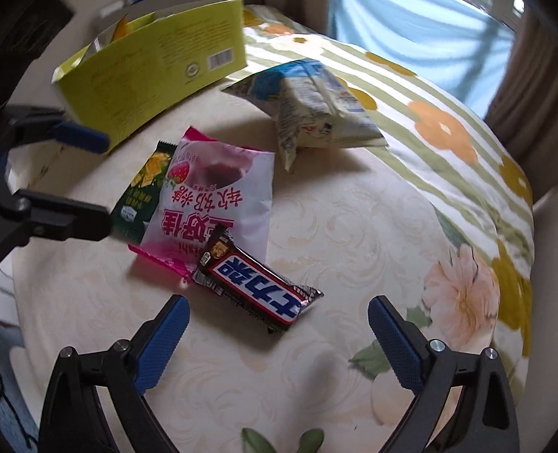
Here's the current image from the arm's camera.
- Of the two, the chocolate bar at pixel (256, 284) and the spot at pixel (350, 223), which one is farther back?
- the spot at pixel (350, 223)
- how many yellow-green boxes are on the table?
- There is one yellow-green box.
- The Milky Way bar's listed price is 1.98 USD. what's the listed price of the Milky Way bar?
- 1.98 USD
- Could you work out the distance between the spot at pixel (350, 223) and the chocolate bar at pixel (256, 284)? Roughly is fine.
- 0.09 m
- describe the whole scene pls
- A table with a floral cloth holds several snack packets, including a small Milky Way bar in front and a pink and white packet behind it. A yellow-green box sits at the upper left, and a striped cloth with flowers runs along the far side. Black gripper fingers with blue pads come in at the bottom, and part of another black and blue device shows at the left.
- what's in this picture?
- A gripper is reaching toward a small Milky Way bar on a floral tablecloth, with other snack packets and a yellow-green box nearby.
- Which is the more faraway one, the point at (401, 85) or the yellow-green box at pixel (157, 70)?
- the point at (401, 85)
